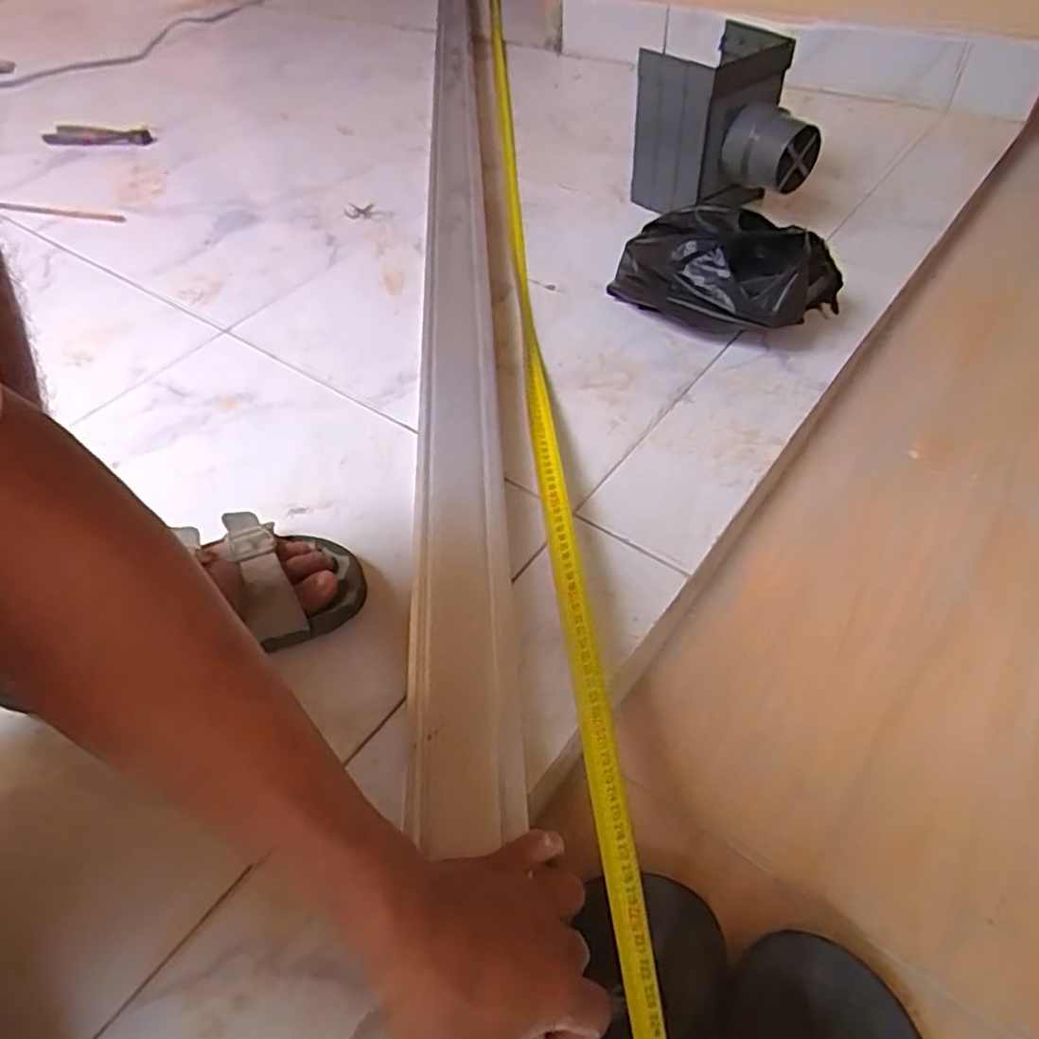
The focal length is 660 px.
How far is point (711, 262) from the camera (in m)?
0.66
